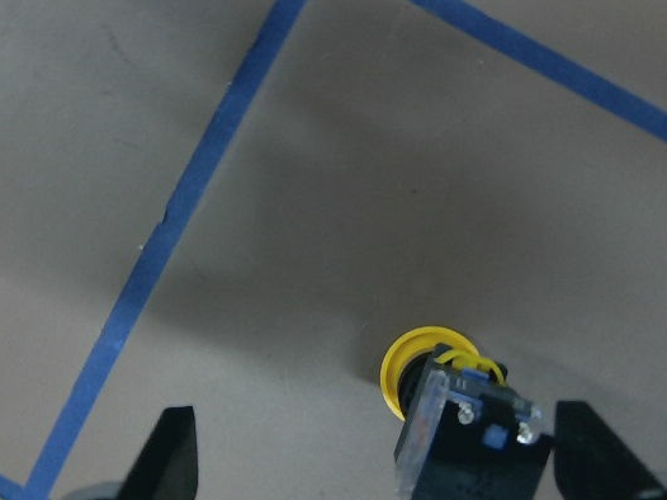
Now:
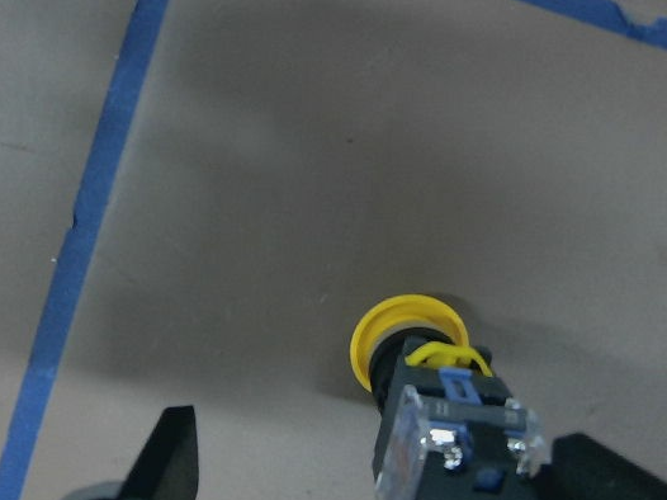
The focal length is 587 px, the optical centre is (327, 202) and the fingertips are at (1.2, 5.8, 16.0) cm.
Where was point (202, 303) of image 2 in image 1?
[261, 308]
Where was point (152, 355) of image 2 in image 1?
[210, 344]
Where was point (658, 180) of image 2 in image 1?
out of view
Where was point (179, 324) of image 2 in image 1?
[238, 322]
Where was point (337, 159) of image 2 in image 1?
[401, 205]
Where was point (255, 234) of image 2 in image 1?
[317, 256]
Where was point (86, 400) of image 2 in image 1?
[147, 370]
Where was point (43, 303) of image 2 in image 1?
[124, 283]
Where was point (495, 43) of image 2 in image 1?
[556, 131]
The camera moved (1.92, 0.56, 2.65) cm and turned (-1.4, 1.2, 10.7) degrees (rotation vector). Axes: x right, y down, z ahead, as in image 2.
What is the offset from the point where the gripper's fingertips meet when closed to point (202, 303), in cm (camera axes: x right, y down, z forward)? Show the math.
In image 1: (261, 308)
Lens distortion: small
Without the rotation = (261, 308) rotated by (1.4, -1.2, -10.7) degrees = (268, 305)
Disparity in x = 268 − 202 = 66 px
Pixels from centre = 268 − 327 = -59 px
Depth = (focal length × move right − pixels from centre × move ahead) ÷ disparity = (587 × 1.92 − (-59) × 2.65) ÷ 66 = (1127.04 − (-156.35)) ÷ 66 = 1283.39 ÷ 66 = 19.4 cm
Right of the camera = (x − centre x) × depth ÷ focal length = (202 − 327) × 19.4 ÷ 587 = -4.1 cm
Down from the camera = (y − centre y) × depth ÷ focal length = (303 − 202) × 19.4 ÷ 587 = 3.3 cm
From the fingertips = (right, down, depth) − fingertips = (-4.1, 3.3, 19.4) − (1.2, 5.8, 16.0) = (-5.3, -2.5, 3.4) cm
Between the fingers? no
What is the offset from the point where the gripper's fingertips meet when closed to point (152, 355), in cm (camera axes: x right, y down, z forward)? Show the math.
In image 1: (210, 344)
Lens distortion: small
Without the rotation = (210, 344) rotated by (1.4, -1.2, -10.7) degrees = (225, 350)
Disparity in x = 225 − 152 = 73 px
Pixels from centre = 225 − 327 = -102 px
Depth = (focal length × move right − pixels from centre × move ahead) ÷ disparity = (587 × 1.92 − (-102) × 2.65) ÷ 73 = (1127.04 − (-270.3)) ÷ 73 = 1397.34 ÷ 73 = 19.1 cm
Right of the camera = (x − centre x) × depth ÷ focal length = (152 − 327) × 19.1 ÷ 587 = -5.7 cm
Down from the camera = (y − centre y) × depth ÷ focal length = (355 − 202) × 19.1 ÷ 587 = 5.0 cm
From the fingertips = (right, down, depth) − fingertips = (-5.7, 5.0, 19.1) − (1.2, 5.8, 16.0) = (-6.9, -0.8, 3.1) cm
Between the fingers? no
